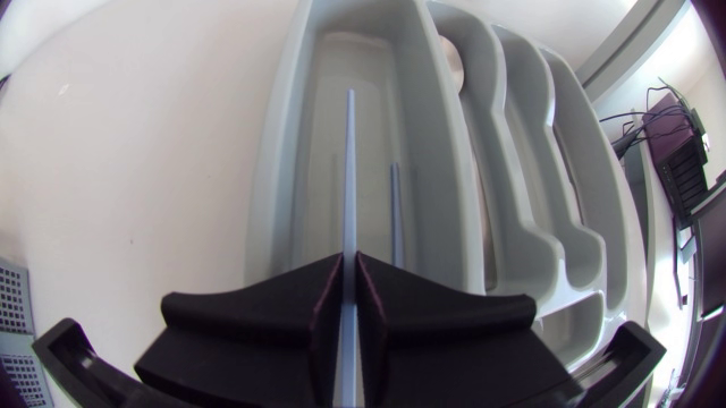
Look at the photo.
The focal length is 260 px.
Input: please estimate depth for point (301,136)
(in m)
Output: About 0.149 m.
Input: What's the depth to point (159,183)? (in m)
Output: Approximately 0.130 m.
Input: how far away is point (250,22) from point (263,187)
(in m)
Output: roughly 0.209 m
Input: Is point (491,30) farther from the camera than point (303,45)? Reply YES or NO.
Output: YES
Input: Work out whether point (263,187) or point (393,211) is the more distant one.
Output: That would be point (393,211).
